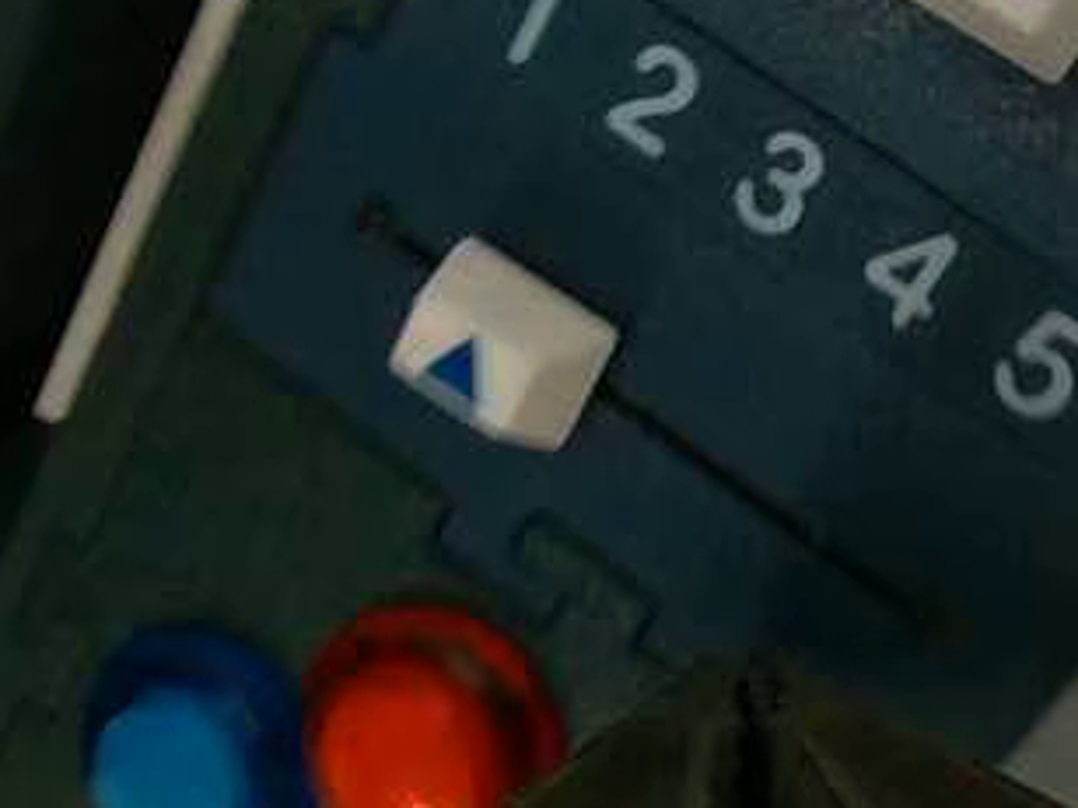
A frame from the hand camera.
the bottom slider how wide
=> To grasp the bottom slider, the gripper must open about 0.8 in.
What is the depth value of the bottom slider?
=> The bottom slider has a depth from the camera of 5.6 in.
